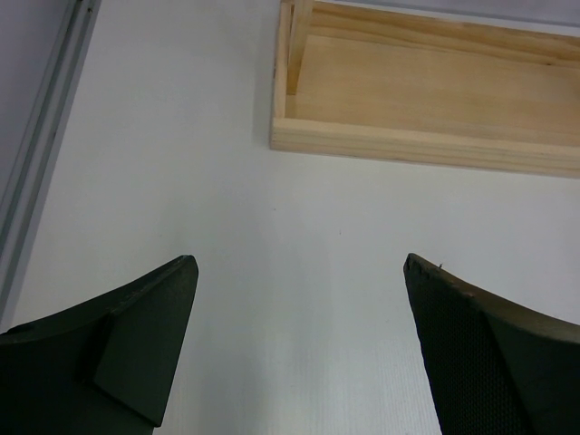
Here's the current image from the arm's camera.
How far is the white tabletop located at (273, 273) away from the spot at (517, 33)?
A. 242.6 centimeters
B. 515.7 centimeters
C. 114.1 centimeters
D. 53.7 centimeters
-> D. 53.7 centimeters
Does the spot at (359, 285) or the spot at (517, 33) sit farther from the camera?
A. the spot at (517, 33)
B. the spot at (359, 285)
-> A. the spot at (517, 33)
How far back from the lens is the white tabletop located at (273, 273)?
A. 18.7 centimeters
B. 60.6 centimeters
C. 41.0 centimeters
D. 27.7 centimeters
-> C. 41.0 centimeters
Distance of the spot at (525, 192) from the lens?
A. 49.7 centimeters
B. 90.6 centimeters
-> A. 49.7 centimeters
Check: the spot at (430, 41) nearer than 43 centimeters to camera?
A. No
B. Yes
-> A. No
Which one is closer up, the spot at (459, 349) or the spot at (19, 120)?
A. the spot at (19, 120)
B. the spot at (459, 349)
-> B. the spot at (459, 349)
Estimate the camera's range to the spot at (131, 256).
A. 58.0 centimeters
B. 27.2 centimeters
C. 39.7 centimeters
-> C. 39.7 centimeters
